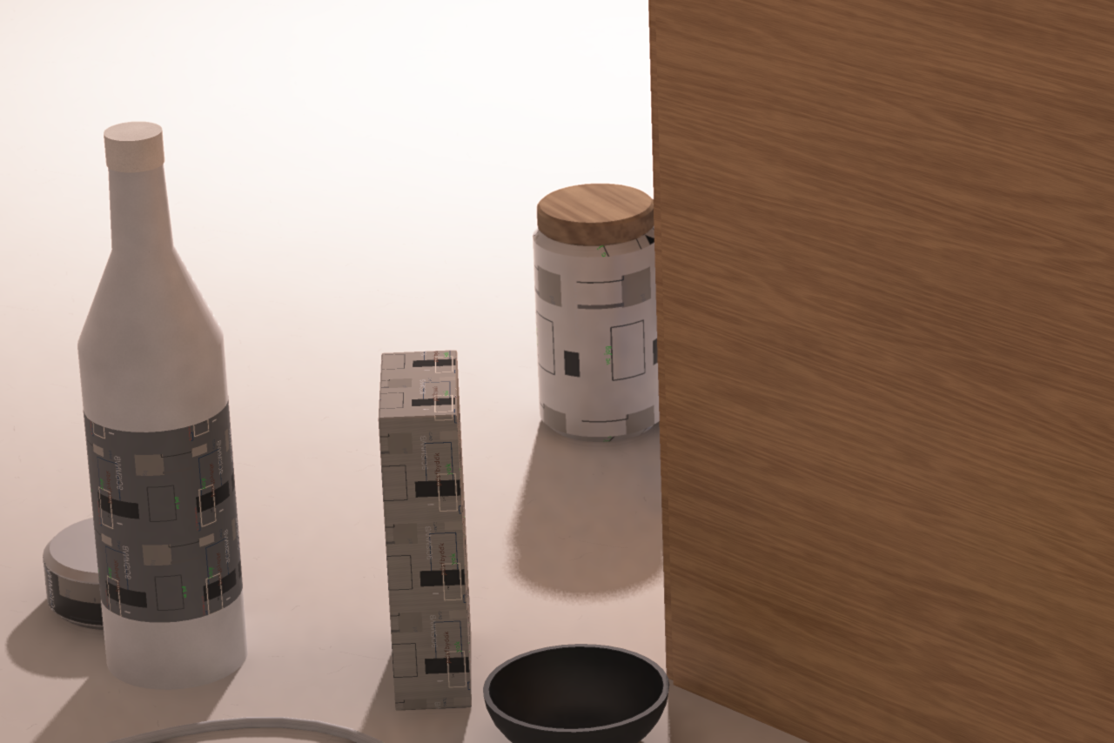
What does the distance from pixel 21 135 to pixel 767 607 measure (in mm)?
1086

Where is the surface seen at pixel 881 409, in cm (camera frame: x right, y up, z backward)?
(15.6, -1.8, -181.5)

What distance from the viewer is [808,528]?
1877mm

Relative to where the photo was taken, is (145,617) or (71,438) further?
(71,438)

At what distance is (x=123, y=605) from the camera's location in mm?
1991

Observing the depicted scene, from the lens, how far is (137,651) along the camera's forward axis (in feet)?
6.556

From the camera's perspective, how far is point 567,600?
6.835ft

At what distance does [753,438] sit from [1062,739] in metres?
0.220

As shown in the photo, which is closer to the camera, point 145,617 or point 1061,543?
point 1061,543

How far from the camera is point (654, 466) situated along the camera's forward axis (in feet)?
7.355

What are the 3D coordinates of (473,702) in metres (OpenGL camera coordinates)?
(-0.044, -0.174, -1.978)

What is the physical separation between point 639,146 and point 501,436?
51.8 cm

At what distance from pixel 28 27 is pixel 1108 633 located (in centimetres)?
154.0

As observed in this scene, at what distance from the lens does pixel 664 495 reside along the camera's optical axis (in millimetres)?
1952

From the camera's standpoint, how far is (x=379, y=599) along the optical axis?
6.865ft

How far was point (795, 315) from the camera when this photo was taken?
183.7 cm

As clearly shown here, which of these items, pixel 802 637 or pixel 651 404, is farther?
pixel 651 404
